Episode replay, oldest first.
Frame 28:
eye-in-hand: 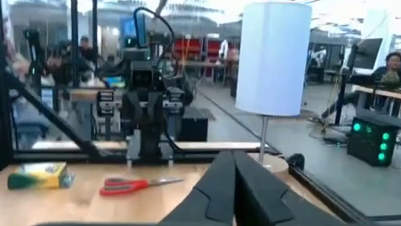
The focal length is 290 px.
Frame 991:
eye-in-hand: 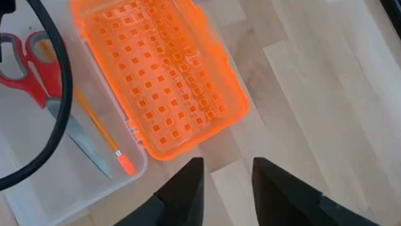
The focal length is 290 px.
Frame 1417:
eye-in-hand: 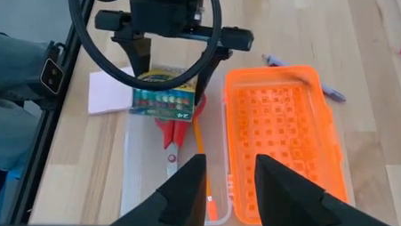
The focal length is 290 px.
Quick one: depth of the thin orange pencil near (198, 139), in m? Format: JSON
{"estimate_m": 0.41}
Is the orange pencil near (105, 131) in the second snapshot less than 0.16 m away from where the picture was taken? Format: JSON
{"estimate": false}
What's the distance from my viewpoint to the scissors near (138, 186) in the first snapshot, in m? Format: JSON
{"estimate_m": 0.63}
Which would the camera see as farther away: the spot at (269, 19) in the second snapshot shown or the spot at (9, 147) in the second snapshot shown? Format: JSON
{"estimate": "spot at (269, 19) in the second snapshot shown"}
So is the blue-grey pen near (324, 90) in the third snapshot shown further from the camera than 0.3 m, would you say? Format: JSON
{"estimate": true}
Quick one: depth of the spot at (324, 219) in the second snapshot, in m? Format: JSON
{"estimate_m": 0.06}
